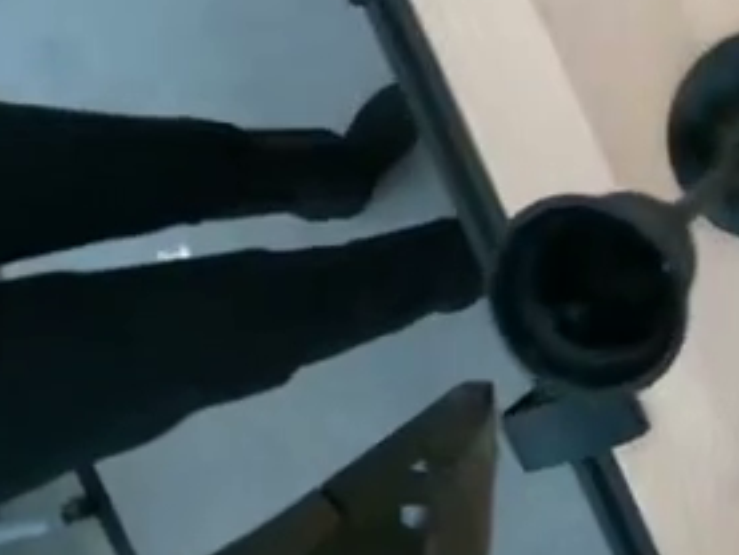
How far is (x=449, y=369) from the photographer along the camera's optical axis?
4.308 ft

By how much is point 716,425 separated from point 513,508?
0.96 meters

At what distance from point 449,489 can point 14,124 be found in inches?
28.74

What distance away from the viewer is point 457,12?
31.1 centimetres

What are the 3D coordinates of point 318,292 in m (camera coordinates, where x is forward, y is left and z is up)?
(0.879, 0.045, -0.014)

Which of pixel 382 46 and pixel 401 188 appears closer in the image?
pixel 382 46

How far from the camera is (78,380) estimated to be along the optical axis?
0.69 metres

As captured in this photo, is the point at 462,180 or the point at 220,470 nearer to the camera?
the point at 462,180

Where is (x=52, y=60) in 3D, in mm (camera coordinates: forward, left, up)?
(1773, 585, 413)

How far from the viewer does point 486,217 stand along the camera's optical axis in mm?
328

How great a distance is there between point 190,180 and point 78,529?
51.45 inches

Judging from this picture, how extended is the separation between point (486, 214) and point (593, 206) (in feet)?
0.67

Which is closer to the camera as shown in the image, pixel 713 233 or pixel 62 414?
pixel 713 233

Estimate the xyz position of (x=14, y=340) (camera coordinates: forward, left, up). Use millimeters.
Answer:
(668, 243, -44)

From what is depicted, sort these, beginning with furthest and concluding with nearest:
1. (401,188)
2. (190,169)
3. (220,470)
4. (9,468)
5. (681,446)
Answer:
1. (220,470)
2. (401,188)
3. (190,169)
4. (9,468)
5. (681,446)

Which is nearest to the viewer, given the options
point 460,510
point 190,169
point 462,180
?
point 460,510

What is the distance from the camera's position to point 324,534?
69 millimetres

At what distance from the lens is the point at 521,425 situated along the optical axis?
0.33m

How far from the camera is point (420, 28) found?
0.33m

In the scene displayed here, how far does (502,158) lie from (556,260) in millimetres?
186

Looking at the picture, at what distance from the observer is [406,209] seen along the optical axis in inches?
50.00

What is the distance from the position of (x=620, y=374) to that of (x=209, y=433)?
1.60 meters

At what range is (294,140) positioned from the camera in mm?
1130
